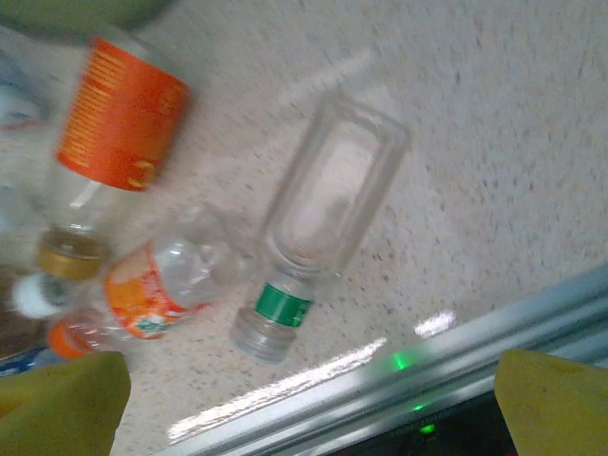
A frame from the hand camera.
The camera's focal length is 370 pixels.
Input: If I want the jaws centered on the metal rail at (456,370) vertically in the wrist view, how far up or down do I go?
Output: down by 13.0 cm
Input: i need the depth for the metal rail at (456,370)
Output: approx. 26.0 cm
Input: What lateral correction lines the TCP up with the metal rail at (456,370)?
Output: right by 10.4 cm
